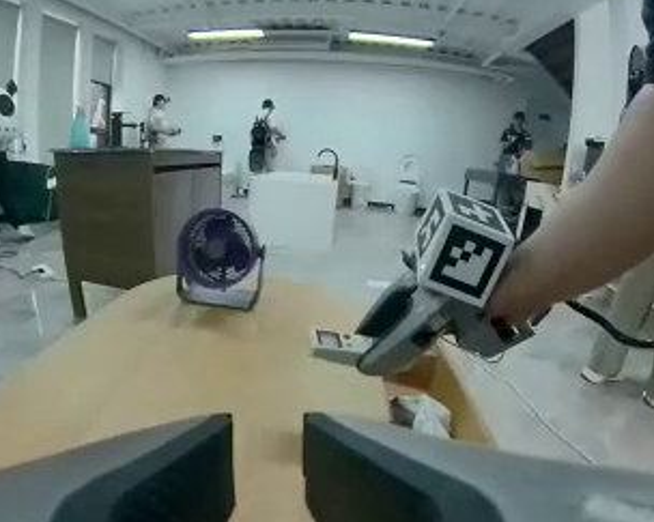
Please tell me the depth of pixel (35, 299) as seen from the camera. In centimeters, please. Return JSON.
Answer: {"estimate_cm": 120.3}
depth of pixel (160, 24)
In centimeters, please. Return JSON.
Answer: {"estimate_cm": 358.5}
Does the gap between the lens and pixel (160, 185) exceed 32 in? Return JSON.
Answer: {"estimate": true}
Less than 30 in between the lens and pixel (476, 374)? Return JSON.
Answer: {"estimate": false}
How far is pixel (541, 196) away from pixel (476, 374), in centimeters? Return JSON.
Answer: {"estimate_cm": 192.1}
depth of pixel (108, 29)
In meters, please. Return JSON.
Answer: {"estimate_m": 3.328}
